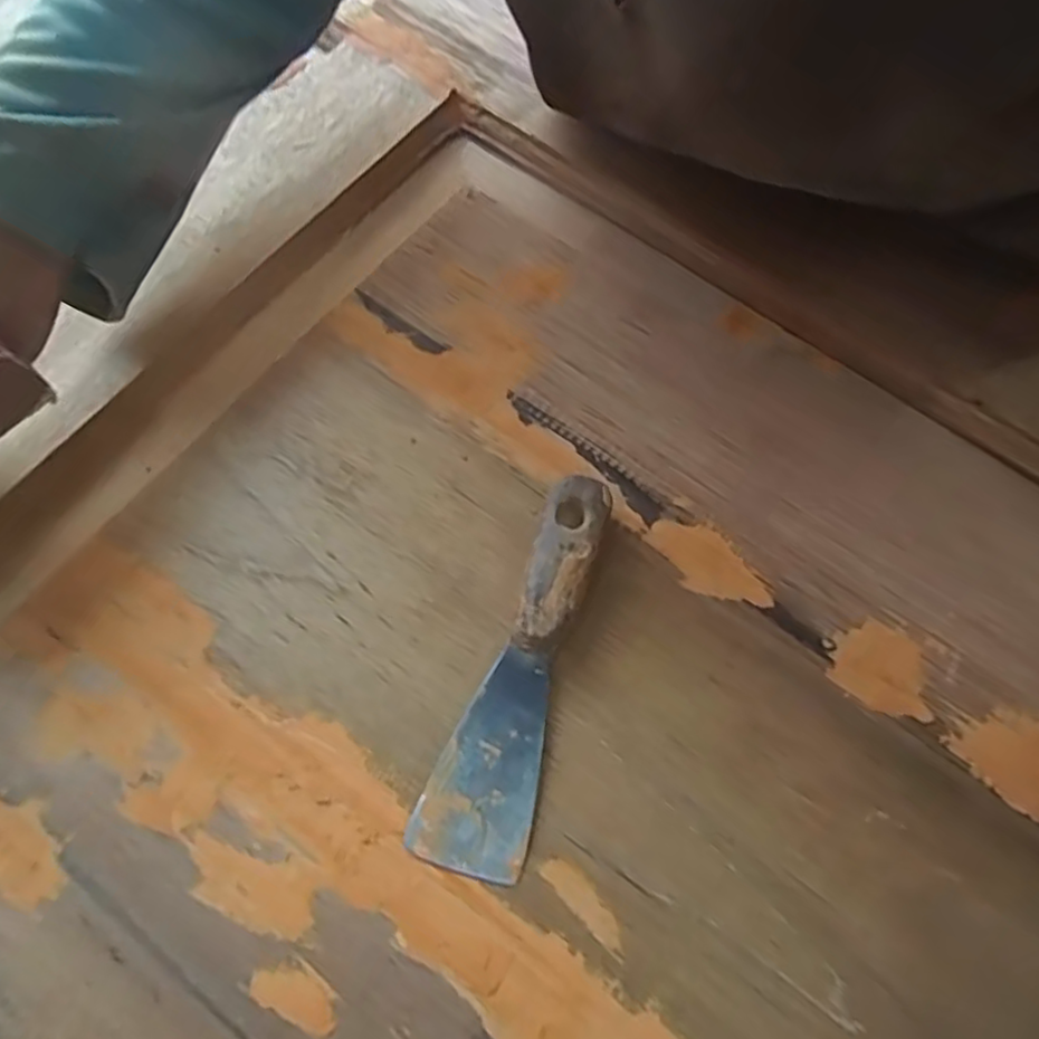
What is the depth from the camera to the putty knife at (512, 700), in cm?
29.0
